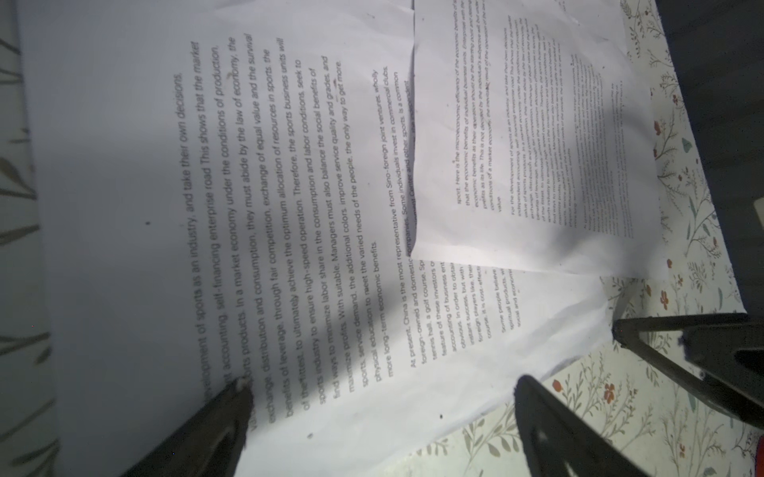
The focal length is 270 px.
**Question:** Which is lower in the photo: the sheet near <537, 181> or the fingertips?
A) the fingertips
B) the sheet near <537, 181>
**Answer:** A)

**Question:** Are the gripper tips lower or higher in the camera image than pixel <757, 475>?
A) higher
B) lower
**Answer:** A)

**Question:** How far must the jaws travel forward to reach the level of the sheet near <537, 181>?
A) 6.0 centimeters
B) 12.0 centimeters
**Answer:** B)

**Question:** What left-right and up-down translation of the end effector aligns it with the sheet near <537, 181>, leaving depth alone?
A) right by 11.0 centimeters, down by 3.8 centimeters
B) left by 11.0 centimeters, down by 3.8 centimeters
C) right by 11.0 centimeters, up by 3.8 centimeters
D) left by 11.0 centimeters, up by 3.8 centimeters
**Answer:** C)

